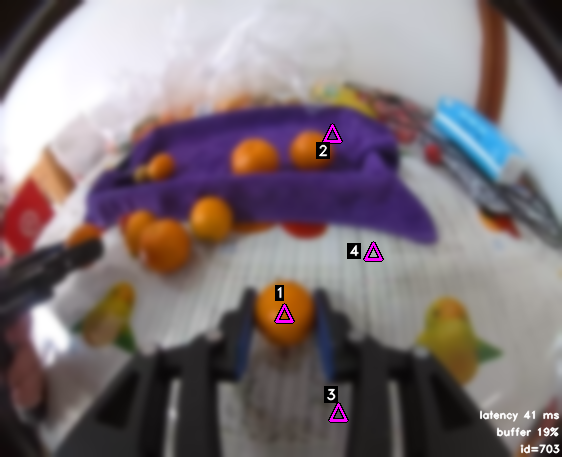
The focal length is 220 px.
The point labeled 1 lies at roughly 94 millimetres from the camera.
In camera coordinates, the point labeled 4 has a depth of 147 millimetres.
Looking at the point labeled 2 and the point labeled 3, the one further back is the point labeled 2.
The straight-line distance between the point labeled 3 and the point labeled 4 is 110 millimetres.
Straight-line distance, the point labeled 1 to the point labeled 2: 258 millimetres.
